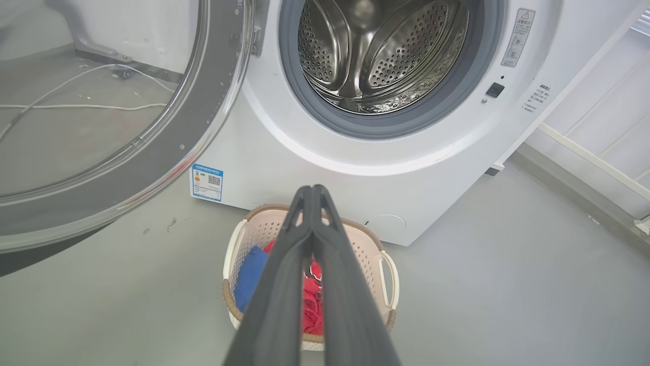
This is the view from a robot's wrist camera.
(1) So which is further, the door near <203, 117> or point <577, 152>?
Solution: It would be point <577, 152>.
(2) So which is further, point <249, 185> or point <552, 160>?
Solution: It would be point <552, 160>.
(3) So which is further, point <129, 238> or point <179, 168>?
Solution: It would be point <129, 238>.
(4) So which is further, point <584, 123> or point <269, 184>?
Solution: It would be point <584, 123>.
